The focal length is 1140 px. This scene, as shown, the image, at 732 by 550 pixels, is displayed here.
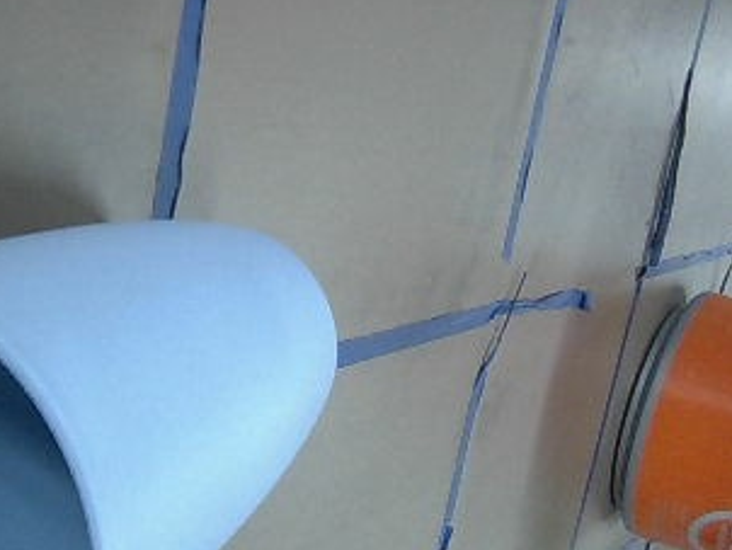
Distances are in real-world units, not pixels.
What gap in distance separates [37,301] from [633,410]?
635 millimetres

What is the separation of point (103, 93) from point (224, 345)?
0.079m

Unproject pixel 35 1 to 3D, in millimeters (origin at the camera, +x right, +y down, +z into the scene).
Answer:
(-67, -55, 227)

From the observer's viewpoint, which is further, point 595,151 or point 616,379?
point 616,379

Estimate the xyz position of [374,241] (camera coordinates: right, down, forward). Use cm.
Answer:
(0.3, -1.1, 38.5)

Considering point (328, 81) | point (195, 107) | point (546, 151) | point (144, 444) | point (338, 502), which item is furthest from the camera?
point (546, 151)

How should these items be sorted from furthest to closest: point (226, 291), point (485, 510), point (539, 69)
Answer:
point (485, 510) → point (539, 69) → point (226, 291)

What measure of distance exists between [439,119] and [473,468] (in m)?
0.196

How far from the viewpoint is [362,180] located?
367 millimetres

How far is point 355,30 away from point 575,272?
0.282m

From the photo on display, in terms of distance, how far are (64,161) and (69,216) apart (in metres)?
0.013

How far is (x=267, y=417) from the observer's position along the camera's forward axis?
0.699ft

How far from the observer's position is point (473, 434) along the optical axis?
0.522 metres

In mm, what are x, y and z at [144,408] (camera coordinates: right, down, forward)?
(-35, 21, 175)

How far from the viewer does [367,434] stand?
1.374 ft

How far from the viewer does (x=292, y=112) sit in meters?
0.320

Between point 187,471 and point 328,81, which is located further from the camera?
point 328,81

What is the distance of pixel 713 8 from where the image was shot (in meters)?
0.688

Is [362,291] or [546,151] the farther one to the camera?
[546,151]

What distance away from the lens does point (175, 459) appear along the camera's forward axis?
0.589 feet

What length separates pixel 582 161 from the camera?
0.554 meters

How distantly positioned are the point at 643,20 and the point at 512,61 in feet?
0.521

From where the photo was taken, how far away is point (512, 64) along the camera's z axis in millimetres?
448
